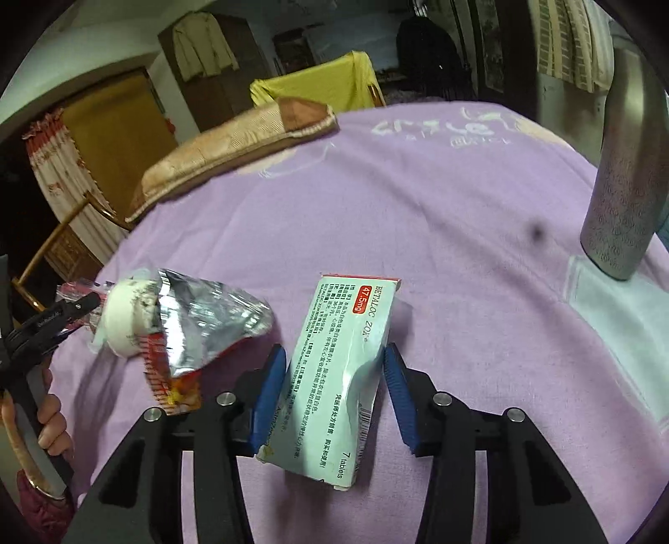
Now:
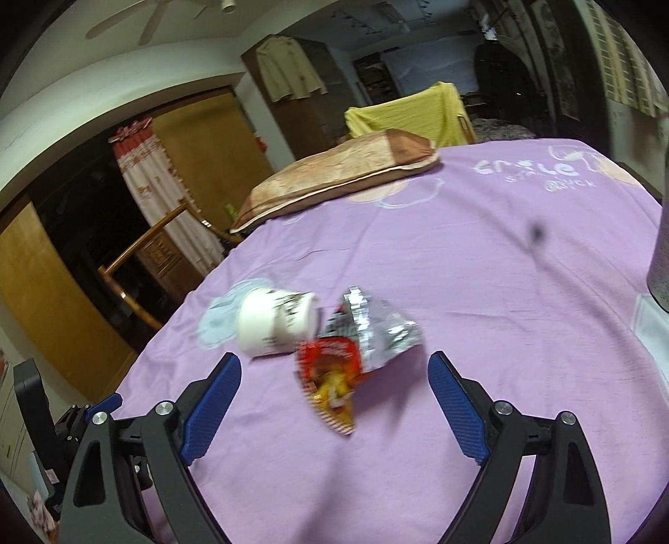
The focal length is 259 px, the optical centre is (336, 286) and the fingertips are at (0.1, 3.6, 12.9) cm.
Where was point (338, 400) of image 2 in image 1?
[180, 406]
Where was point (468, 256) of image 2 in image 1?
[343, 220]
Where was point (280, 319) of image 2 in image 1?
[138, 313]
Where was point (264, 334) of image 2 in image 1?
[126, 331]
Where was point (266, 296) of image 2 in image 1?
[128, 288]
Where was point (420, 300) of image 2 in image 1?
[281, 276]
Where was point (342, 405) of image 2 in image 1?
[187, 411]
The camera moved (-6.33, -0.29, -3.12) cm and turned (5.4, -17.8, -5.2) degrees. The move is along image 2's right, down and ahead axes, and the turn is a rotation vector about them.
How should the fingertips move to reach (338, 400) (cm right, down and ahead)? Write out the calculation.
In image 1: (180, 406)
Lens distortion: too large to triangulate
Estimated depth ≈ 17.2 cm
Right of the camera ≈ 0.2 cm
Down from the camera ≈ 8.2 cm
Offset = (right, down, depth) - fingertips = (0.2, 8.2, 17.2) - (0.1, 3.6, 12.9) = (0.1, 4.6, 4.3) cm
Between the fingers? no
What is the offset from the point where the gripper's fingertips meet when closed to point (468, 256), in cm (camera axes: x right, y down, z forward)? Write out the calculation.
In image 1: (343, 220)
Lens distortion: too large to triangulate
Estimated depth ≈ 26.4 cm
Right of the camera ≈ 15.0 cm
Down from the camera ≈ -3.3 cm
Offset = (right, down, depth) - fingertips = (15.0, -3.3, 26.4) - (0.1, 3.6, 12.9) = (14.9, -6.9, 13.5) cm
Between the fingers? no
